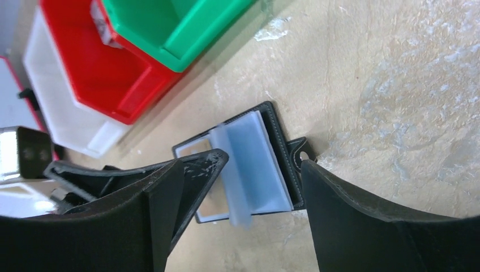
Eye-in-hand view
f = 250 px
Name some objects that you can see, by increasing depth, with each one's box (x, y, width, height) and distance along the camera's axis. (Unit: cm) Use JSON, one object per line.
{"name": "green plastic bin", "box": [102, 0, 153, 73], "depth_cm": 21.6}
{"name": "red plastic bin", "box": [40, 0, 143, 125], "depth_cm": 31.6}
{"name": "white plastic bin", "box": [24, 7, 107, 151], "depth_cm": 37.3}

